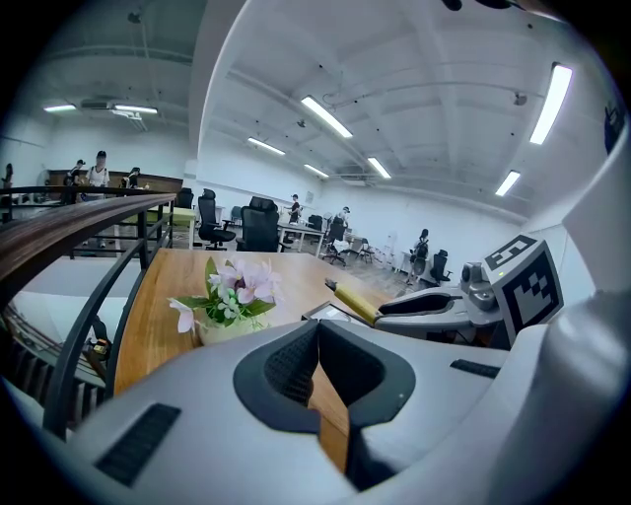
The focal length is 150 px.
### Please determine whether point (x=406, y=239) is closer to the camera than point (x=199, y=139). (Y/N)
N

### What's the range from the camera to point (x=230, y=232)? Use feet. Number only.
8.3

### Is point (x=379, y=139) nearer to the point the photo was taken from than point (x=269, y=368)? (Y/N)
N

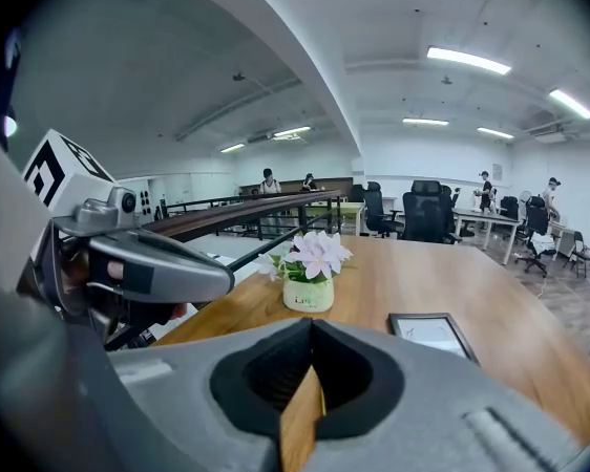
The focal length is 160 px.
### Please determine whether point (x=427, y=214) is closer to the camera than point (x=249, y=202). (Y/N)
N

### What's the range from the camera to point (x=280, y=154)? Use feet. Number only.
19.0

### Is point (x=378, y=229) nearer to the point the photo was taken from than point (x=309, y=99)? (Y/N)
Y

